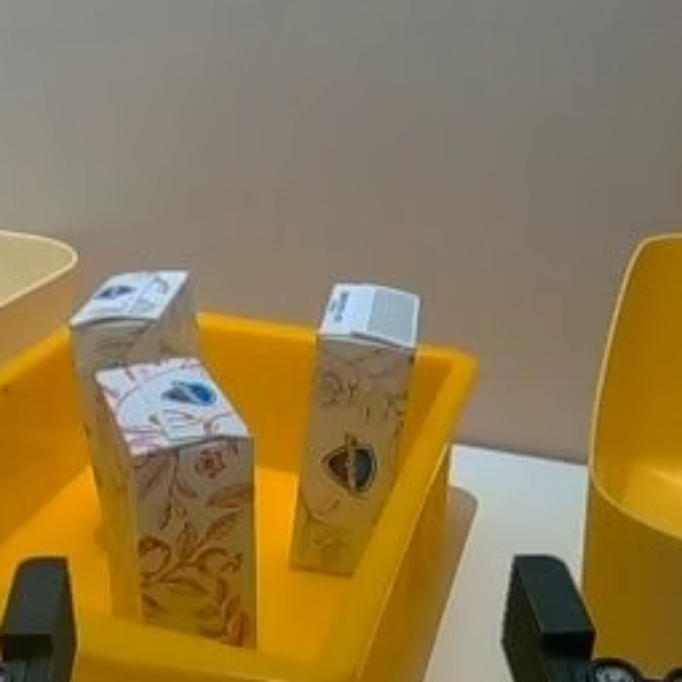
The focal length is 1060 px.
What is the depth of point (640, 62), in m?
0.448
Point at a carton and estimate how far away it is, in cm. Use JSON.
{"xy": [367, 338], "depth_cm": 37.2}
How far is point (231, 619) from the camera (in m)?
0.319
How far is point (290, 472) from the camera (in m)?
0.489
